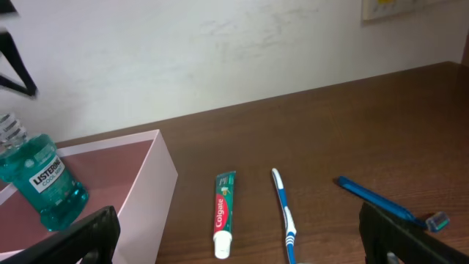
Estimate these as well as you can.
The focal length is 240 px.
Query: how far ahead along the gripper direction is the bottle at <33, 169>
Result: ~18.7 cm
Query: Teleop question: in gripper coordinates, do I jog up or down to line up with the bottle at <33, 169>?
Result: down
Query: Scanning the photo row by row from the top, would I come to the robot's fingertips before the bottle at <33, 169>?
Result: no
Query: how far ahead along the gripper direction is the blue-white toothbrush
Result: ~12.1 cm
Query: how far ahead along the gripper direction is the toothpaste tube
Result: ~22.4 cm
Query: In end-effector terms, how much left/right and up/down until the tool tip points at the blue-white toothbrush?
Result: 6.3 cm right and 13.6 cm down
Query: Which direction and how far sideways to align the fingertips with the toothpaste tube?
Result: 1.2 cm left
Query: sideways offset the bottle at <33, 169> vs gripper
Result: 26.3 cm left
